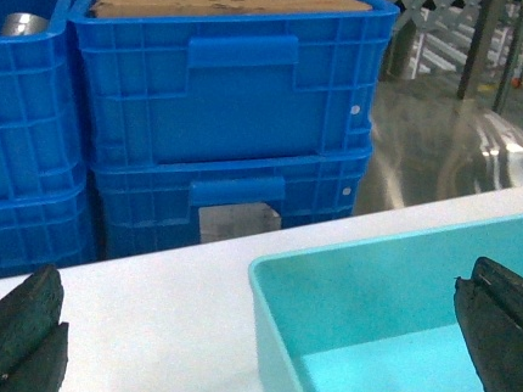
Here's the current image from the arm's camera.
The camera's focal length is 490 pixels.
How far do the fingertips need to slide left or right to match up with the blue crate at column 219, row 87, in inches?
0.4 inches left

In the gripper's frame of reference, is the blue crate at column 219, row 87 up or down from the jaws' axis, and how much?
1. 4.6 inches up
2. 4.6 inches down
2

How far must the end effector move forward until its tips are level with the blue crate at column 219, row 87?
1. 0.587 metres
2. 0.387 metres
2

